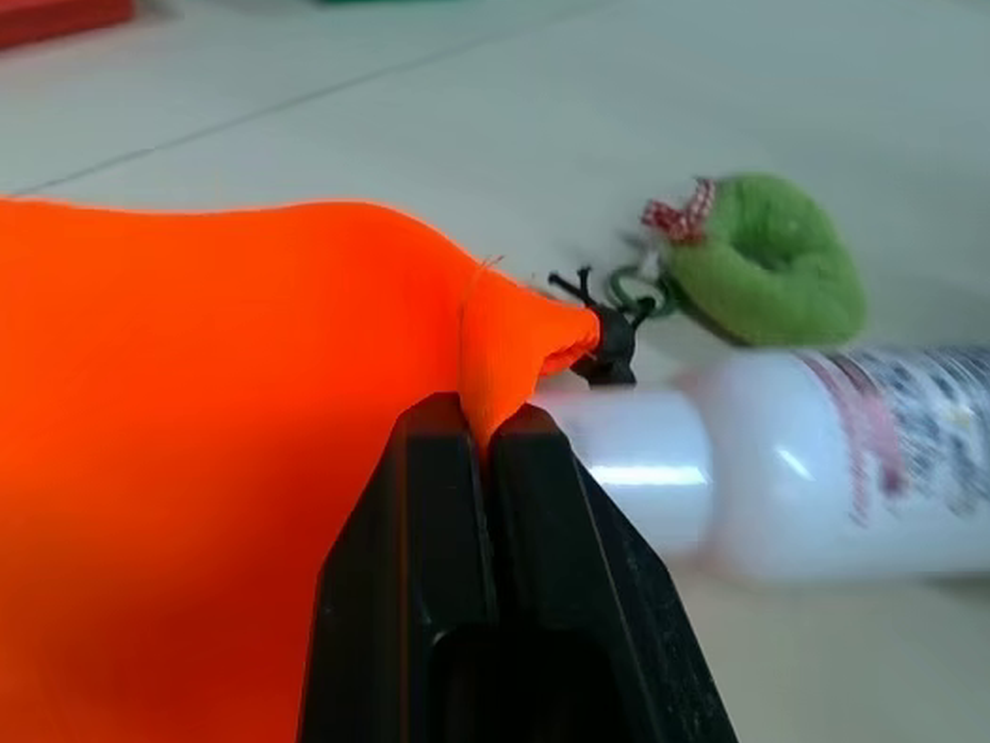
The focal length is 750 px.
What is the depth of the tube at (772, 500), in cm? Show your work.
Actual size ≈ 4.3 cm
Opposite edges: (767, 351), (775, 581)
Size in pixels = sqrt((775 - 767)^2 + (581 - 351)^2) = 230 px
Depth = focal length * actual size / size in pixels = 750 * 4.3 / 230 = 14.0 cm
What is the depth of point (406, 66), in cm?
34.0
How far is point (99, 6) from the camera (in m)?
0.339
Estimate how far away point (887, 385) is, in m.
0.136
